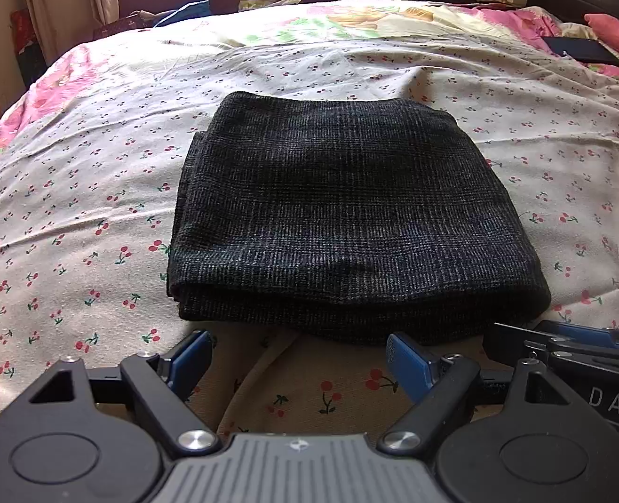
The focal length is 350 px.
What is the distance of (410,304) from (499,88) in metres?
0.384

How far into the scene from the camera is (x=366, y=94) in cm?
39.0

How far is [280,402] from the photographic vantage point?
171 millimetres

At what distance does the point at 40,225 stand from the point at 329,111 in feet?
0.964

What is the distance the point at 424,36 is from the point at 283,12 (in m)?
0.446

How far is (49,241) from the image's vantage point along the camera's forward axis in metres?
0.246

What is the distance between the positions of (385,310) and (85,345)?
0.182 m

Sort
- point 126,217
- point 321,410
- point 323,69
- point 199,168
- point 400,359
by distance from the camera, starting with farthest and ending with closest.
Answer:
point 323,69 → point 126,217 → point 199,168 → point 321,410 → point 400,359

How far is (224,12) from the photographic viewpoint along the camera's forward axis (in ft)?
5.365

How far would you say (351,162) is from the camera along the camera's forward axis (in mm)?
228

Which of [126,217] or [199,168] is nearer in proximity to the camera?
[199,168]

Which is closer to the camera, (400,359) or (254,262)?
(400,359)

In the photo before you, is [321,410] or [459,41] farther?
[459,41]

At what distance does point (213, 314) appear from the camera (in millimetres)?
167

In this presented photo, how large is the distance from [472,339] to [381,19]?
2.425ft

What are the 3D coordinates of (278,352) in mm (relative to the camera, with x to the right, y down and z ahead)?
(-17, 54, 182)

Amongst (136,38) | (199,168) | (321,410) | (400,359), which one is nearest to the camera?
(400,359)

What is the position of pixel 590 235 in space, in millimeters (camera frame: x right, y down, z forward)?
(219, -13, 208)

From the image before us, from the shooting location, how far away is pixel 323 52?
19.26 inches

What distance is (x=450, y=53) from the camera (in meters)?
0.507

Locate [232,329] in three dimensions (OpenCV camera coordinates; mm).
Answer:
(-43, 44, 191)

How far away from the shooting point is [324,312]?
0.563 ft

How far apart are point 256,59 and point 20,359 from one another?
1.662 feet
